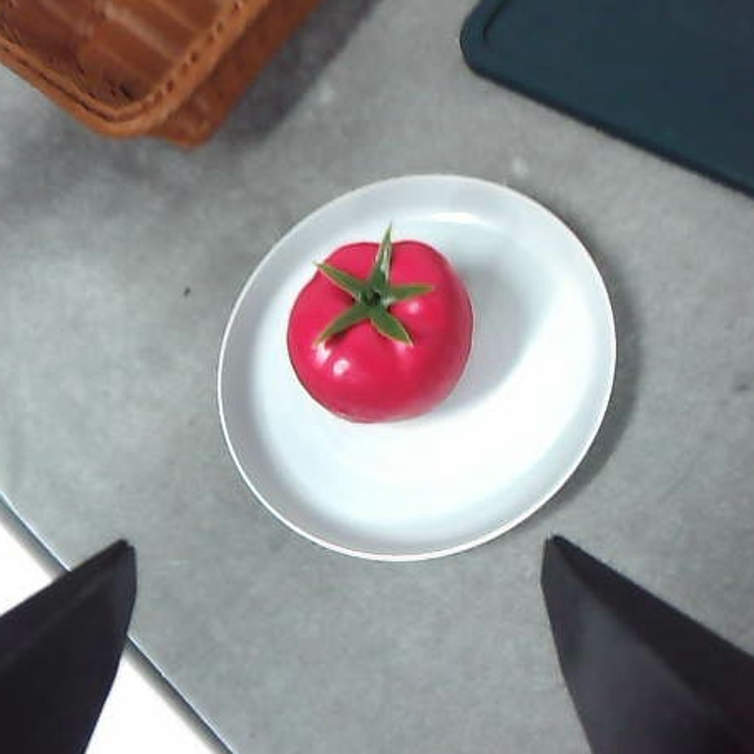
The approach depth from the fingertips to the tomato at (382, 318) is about 0.179 m.
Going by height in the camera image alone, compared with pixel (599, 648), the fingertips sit higher.
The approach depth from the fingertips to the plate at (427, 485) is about 0.190 m.
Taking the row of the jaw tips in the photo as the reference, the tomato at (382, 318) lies above it.
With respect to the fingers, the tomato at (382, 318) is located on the right.
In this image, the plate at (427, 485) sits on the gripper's right.
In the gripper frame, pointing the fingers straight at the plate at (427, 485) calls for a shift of 0.039 m to the right and 0.091 m down.
